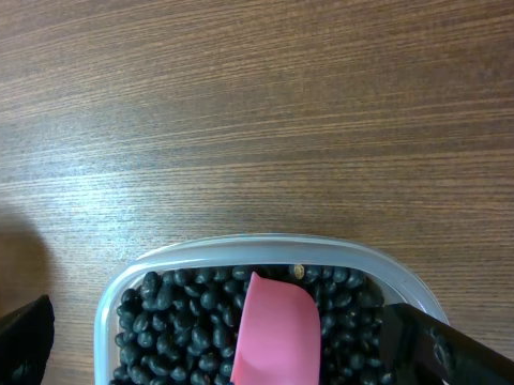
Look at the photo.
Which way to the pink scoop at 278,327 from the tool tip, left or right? Right.
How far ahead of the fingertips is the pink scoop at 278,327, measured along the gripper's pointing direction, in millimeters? Around 36 millimeters.
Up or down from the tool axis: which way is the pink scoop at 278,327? Down.
